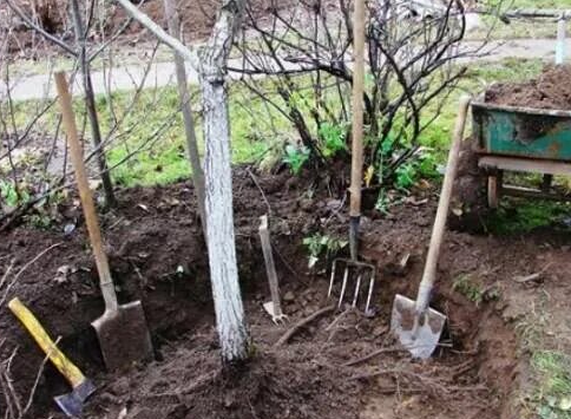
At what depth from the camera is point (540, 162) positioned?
3.61 meters

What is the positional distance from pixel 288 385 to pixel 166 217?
1.58 meters

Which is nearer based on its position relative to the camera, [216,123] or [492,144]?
[216,123]

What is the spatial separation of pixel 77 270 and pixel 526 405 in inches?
95.0

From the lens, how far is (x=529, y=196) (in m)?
3.84

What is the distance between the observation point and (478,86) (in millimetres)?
6200

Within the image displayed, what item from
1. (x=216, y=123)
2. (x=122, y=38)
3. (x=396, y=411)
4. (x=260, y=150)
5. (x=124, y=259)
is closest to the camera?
(x=216, y=123)

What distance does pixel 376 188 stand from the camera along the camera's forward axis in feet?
14.6

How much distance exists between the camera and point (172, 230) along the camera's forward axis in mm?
4250

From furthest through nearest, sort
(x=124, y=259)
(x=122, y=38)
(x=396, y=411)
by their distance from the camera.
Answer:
(x=122, y=38) > (x=124, y=259) > (x=396, y=411)

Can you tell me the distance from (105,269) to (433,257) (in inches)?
66.5

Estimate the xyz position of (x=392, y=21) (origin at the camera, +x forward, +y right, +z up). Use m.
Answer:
(4.45, 0.68, 1.19)

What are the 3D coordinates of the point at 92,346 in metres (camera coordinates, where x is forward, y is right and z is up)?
(3.88, -1.05, -0.75)

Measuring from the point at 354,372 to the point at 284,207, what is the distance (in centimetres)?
136

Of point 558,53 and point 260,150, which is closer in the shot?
point 558,53

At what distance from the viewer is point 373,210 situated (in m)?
4.37

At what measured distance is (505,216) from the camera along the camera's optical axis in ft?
13.7

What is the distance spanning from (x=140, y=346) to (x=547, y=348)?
208 centimetres

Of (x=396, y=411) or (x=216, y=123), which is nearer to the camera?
(x=216, y=123)

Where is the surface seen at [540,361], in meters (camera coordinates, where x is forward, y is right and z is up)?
(3.13, 1.13, -0.68)

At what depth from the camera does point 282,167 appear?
490 cm

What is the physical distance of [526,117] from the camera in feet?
11.5

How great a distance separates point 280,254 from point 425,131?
5.46 feet
